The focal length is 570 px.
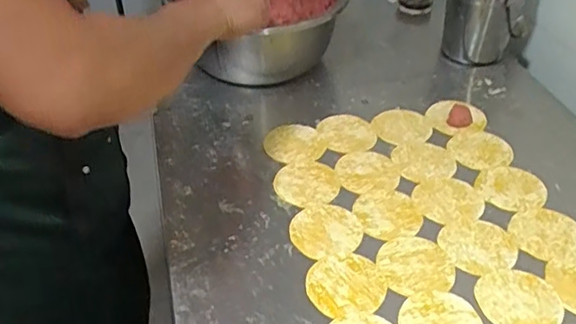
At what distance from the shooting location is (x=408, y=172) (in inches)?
28.45

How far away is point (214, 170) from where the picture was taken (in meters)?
0.730

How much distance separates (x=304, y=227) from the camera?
2.140 feet

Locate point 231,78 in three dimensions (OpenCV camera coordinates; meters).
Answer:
(-0.083, -0.122, 0.838)

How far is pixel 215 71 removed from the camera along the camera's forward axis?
0.815 metres

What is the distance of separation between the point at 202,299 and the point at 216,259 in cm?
5.6

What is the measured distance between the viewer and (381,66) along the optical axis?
1027 millimetres

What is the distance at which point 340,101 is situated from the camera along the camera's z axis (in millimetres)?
851

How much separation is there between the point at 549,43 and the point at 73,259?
814 millimetres

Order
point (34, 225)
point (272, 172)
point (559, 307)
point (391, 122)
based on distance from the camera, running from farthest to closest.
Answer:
point (391, 122), point (272, 172), point (34, 225), point (559, 307)

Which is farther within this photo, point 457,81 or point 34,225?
point 457,81

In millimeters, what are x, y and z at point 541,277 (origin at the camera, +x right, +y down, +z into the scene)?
(270, 123, 605)

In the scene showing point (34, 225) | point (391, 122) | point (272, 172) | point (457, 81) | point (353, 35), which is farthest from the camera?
point (353, 35)

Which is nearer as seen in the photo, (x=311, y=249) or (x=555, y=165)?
(x=311, y=249)

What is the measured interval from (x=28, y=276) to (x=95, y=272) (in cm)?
8.2

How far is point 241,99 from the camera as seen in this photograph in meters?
0.849

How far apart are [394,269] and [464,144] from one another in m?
0.242

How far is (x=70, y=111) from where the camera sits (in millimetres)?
837

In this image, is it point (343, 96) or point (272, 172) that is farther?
point (343, 96)

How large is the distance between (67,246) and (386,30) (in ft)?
2.189

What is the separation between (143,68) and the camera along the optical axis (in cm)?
52.8

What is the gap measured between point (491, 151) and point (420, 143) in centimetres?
9.2

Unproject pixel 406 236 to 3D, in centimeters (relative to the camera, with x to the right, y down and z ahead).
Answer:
(13.5, 8.5, 64.6)
